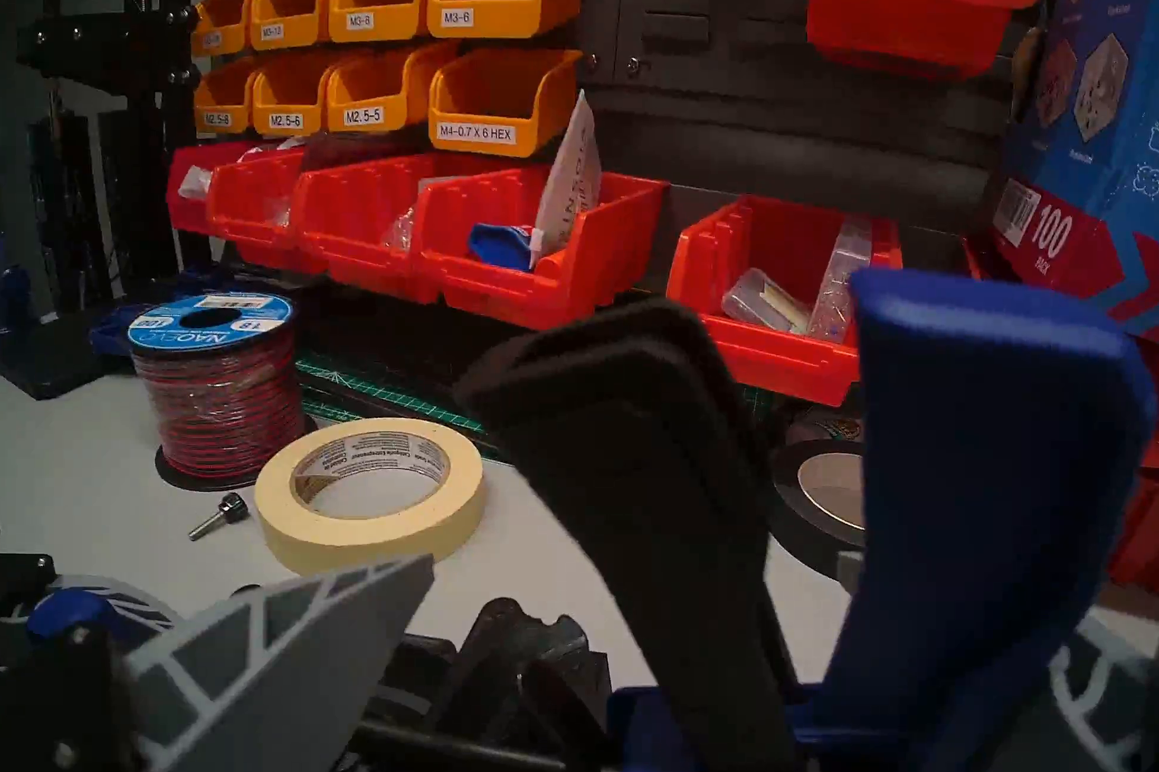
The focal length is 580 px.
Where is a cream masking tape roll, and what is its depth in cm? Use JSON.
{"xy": [312, 543], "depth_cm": 24.6}
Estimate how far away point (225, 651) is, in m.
0.068
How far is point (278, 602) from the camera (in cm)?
7.8
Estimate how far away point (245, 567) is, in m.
0.257
